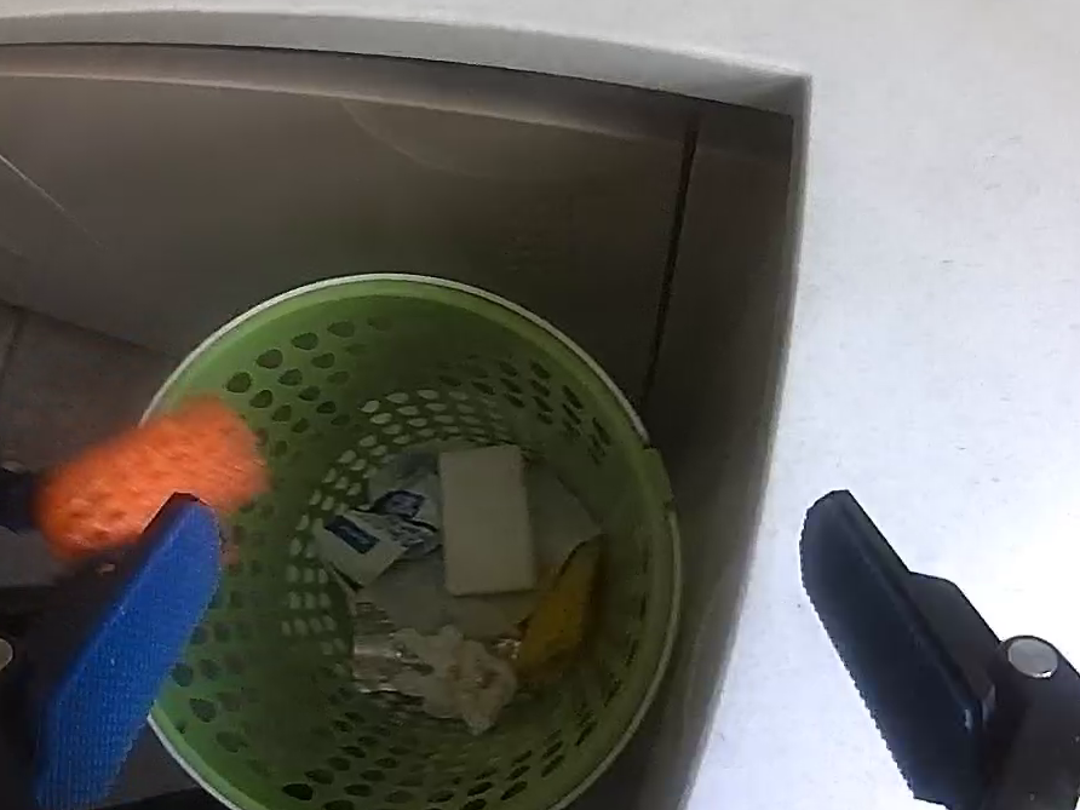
### Measure the width of the white foam block seen at (x=486, y=501) from the image.
Options: 13cm | 6cm | 3cm
6cm

### distance camera the white foam block seen at (x=486, y=501)
Options: 50cm | 30cm
50cm

### Give the true size of the white foam block seen at (x=486, y=501) along its longest axis.
Options: 44cm | 93cm | 21cm | 10cm
10cm

